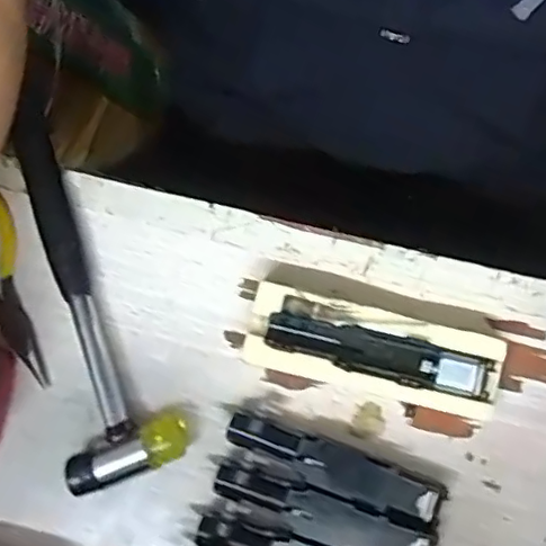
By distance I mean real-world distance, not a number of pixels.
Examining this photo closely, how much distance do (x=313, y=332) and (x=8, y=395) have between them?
0.591 ft

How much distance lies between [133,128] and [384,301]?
24.90 inches

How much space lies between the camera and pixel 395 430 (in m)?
0.37

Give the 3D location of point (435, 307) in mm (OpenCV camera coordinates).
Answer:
(93, 20, 366)

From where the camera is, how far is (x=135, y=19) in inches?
35.02

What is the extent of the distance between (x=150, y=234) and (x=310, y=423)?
0.14 metres

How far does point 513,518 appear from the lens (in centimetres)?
35.8

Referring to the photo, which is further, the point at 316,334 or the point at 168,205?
the point at 168,205

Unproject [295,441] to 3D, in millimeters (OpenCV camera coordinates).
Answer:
(13, 90, 357)

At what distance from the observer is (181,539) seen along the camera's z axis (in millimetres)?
376

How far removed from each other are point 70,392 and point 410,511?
19.9 cm

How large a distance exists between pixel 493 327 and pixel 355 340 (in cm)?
8.2

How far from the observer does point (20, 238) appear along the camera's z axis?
394mm

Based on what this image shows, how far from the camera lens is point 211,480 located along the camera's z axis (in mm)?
373

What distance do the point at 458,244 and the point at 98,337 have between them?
0.841ft

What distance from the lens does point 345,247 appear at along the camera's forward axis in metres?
0.38

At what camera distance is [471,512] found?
0.36 meters

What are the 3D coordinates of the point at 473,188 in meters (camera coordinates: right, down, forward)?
(0.147, -0.062, 0.457)

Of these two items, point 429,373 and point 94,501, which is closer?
point 429,373

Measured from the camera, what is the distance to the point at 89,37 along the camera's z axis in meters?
0.71
